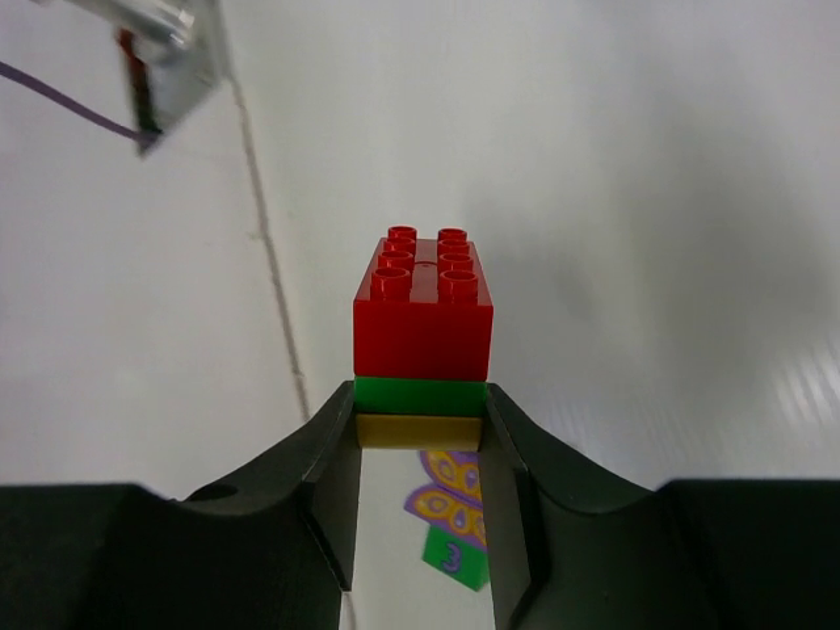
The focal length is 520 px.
### How much length does the green brick at <418, 397> have (centimeters)?
3.1

### Let me know the depth of the green brick at <418, 397>. Give it in centimeters.
12.4

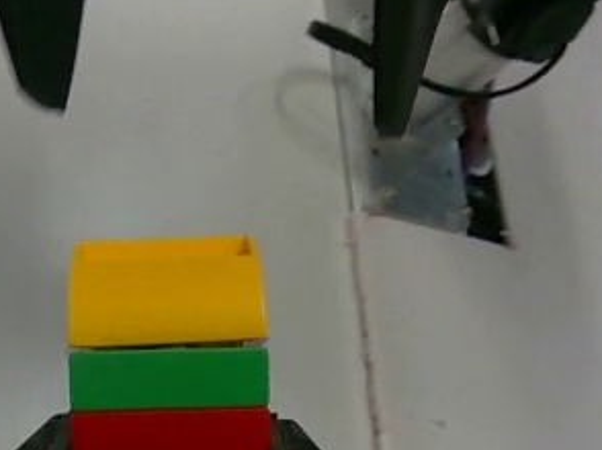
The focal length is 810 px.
### Let me know the depth of the green brick at <138, 377>. Give it in centimeters.
12.6

